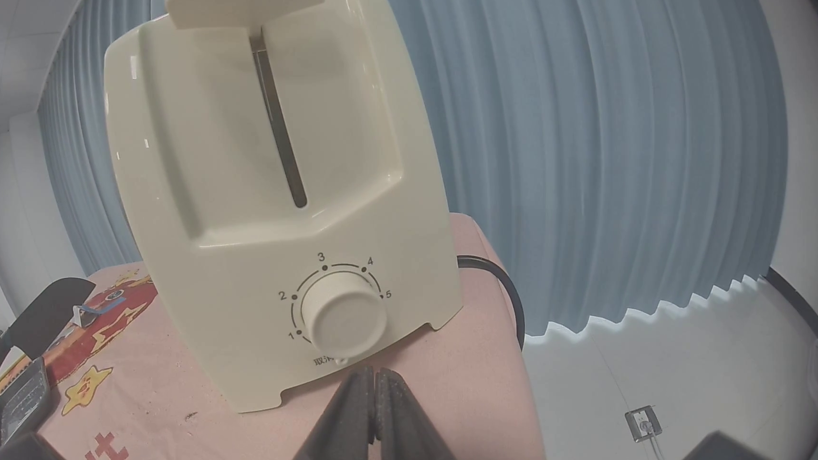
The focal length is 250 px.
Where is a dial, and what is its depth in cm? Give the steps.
Pixel: (347, 321)
Endpoints: (306, 332), (382, 299)
Apparent size = √((382 − 306)² + (332 − 299)²) = 83 px
Physical size ≈ 2.8 cm
Distance = focal length × physical size / apparent size = 250 × 2.8 / 83 = 8.4 cm
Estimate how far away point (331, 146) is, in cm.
8.3
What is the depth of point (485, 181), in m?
0.715
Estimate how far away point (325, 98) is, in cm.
7.8
